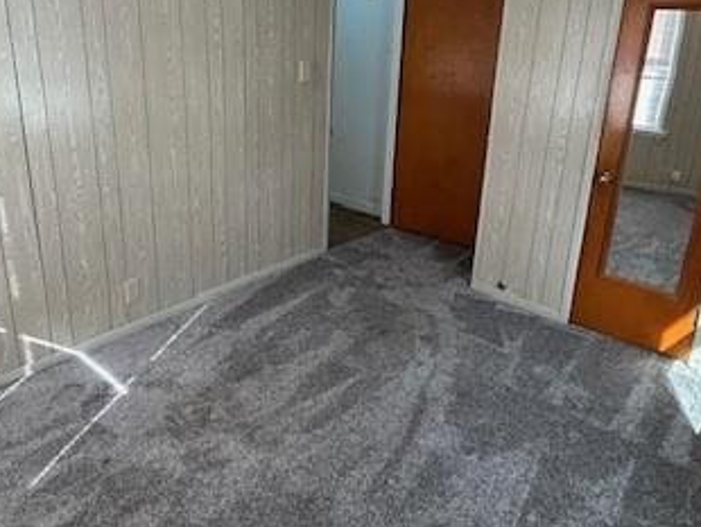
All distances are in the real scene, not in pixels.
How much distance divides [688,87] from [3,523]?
3316 millimetres

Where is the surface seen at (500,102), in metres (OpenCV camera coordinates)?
(0.84, -0.92, 3.26)

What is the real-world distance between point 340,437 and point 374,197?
2719 millimetres

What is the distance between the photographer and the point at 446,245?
436 cm

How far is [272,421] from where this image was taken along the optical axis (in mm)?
2483

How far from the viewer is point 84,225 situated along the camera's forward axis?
2.70m

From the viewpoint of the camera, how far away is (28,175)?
7.92 feet

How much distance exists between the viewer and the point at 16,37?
221 cm

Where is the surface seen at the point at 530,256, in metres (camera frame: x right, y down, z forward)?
(1.02, -0.06, 3.41)

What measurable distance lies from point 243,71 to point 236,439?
1910 mm

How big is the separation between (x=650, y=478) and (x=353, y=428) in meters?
1.12

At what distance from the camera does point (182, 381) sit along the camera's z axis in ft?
8.88

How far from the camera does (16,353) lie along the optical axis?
2633mm

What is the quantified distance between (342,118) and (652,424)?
3.20 metres

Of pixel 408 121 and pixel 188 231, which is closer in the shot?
pixel 188 231

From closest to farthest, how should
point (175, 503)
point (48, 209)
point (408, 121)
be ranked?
point (175, 503), point (48, 209), point (408, 121)

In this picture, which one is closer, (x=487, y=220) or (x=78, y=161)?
(x=78, y=161)

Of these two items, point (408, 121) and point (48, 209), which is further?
point (408, 121)

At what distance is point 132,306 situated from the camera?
3052mm

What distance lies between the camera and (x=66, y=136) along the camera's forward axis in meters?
2.50

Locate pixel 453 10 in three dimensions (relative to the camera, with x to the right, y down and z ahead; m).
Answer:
(0.69, -1.74, 3.84)

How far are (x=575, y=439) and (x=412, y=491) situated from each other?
0.76m

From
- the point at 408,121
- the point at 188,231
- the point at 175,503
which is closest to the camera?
the point at 175,503
